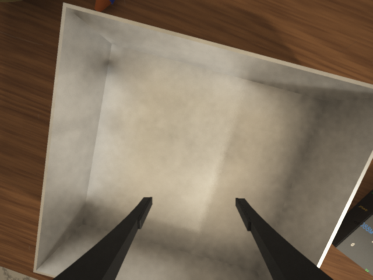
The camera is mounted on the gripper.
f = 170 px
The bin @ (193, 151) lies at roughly 230 mm from the camera.
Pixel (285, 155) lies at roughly 225 mm from the camera.
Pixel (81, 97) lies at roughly 182 mm from the camera.
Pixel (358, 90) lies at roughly 146 mm from the camera.
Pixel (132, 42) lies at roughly 180 mm from the camera.
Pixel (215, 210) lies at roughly 243 mm from the camera.
